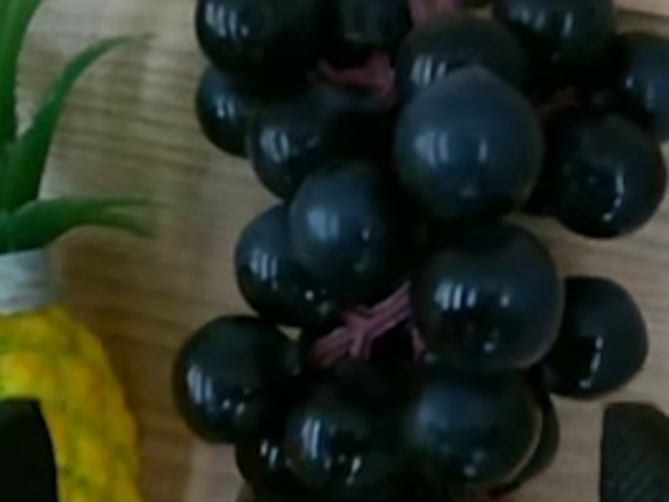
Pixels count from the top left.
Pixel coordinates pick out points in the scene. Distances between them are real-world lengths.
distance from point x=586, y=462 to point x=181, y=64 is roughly 0.111 metres
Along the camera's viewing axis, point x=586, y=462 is 0.188 metres out.
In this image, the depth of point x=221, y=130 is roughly 0.172 metres.
